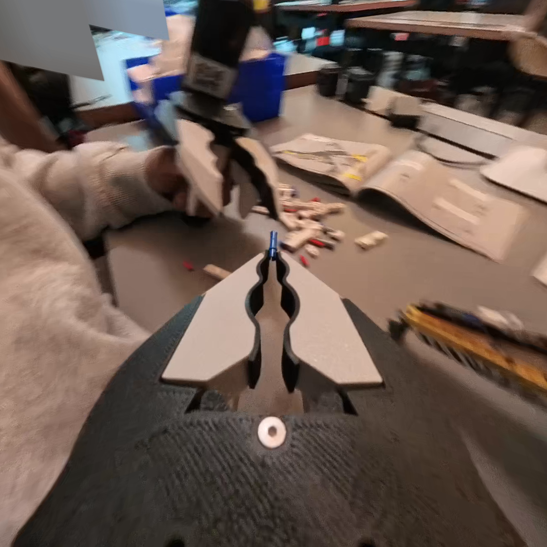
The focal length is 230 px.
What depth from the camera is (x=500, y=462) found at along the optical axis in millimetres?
143

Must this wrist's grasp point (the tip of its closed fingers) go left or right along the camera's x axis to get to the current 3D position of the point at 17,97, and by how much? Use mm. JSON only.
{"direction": "left", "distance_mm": 1323}

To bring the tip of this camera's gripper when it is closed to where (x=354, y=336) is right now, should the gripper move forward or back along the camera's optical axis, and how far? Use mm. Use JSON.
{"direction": "back", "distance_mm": 75}

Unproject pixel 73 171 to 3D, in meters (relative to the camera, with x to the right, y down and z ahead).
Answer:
(-0.232, -0.118, 0.266)

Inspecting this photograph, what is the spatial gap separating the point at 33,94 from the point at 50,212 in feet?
7.17

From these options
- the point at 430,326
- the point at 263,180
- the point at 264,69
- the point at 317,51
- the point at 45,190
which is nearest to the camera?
the point at 430,326

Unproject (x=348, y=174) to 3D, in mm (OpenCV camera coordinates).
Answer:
(107, -142, 328)

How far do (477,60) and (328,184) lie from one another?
67.05 inches

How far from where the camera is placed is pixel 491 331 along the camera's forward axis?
134mm

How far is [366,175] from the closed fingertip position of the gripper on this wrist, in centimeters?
26.0

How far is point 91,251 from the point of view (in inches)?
12.12

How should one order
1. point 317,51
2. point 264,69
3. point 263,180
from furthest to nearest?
point 317,51
point 264,69
point 263,180

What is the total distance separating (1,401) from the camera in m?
0.12

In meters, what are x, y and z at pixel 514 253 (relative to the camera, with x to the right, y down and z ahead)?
(0.264, -0.022, 0.252)

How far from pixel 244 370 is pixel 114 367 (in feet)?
0.42

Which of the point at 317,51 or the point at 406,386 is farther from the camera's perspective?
the point at 317,51

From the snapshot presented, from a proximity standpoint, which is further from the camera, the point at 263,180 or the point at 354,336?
the point at 263,180

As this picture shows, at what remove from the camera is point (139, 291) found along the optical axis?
0.767ft

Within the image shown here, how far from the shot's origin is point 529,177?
338 millimetres

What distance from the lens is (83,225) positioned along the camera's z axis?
11.31 inches

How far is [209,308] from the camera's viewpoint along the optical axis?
0.290 feet

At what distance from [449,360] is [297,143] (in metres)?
0.40

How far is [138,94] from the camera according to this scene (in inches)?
17.82

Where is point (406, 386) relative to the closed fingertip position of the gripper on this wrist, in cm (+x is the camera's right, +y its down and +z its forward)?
(3.6, 4.5, -9.0)

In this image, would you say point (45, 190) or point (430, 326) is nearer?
point (430, 326)

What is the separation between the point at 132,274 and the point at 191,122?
0.534 feet

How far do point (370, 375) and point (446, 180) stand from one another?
14.48 inches
